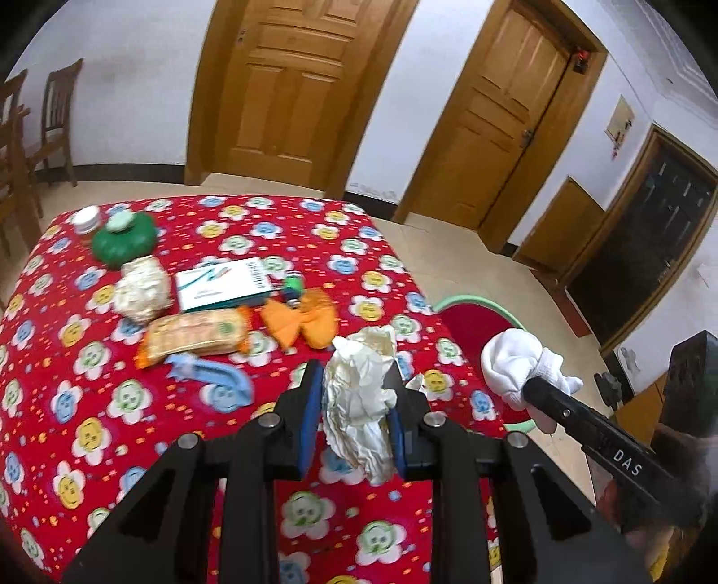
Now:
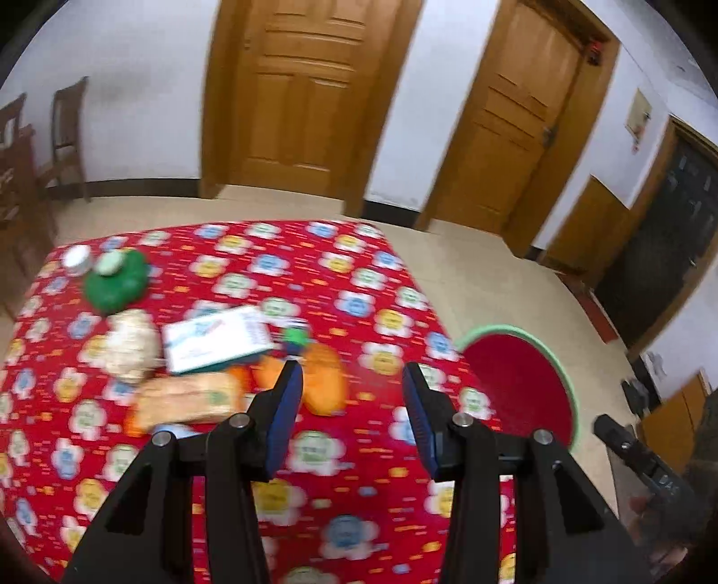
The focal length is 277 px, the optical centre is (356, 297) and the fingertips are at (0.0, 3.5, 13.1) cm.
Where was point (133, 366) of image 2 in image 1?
[147, 303]
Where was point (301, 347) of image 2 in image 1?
[298, 293]
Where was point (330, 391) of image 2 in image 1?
[325, 325]
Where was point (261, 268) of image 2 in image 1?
[259, 232]
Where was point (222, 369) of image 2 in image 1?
[230, 307]
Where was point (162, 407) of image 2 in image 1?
[173, 338]
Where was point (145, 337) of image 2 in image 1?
[160, 278]
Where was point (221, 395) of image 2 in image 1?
[229, 326]
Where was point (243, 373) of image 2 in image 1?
[249, 312]
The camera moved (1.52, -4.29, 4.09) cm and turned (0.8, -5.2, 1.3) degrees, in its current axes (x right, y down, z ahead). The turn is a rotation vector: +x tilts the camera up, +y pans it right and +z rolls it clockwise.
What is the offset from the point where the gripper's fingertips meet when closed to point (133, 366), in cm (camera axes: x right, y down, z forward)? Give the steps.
Same point in image 1: (147, 303)
Lens distortion: too large to triangulate
Depth by eye ~ 15.9 cm
Right of the camera ~ -17.4 cm
Down from the camera ~ 5.4 cm
Offset = (right, down, depth) - fingertips = (-17.4, 5.4, 15.9) - (0.0, 3.5, 13.1) = (-17.4, 1.9, 2.8) cm
If I closed now, would that point be between the fingertips? no
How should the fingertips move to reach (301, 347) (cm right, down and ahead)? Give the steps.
Same point in image 1: (298, 293)
Lens distortion: small
Without the rotation = (298, 293) rotated by (-0.8, 5.2, -1.3) degrees = (324, 298)
Parallax in y = 298 - 347 = -49 px
Pixels from centre = 298 - 297 = 1 px
Depth = (focal length * move down - pixels from centre * move ahead) / parallax = (277 * (-4.29) - 1 * 4.09) / (-49) = (-1188.33 - 4.09) / (-49) = -1192.42 / (-49) = 24.3 cm
Right of the camera ~ -4.9 cm
Down from the camera ~ 4.6 cm
Offset = (right, down, depth) - fingertips = (-4.9, 4.6, 24.3) - (0.0, 3.5, 13.1) = (-4.9, 1.1, 11.2) cm
If I closed now, would that point be between the fingertips? no
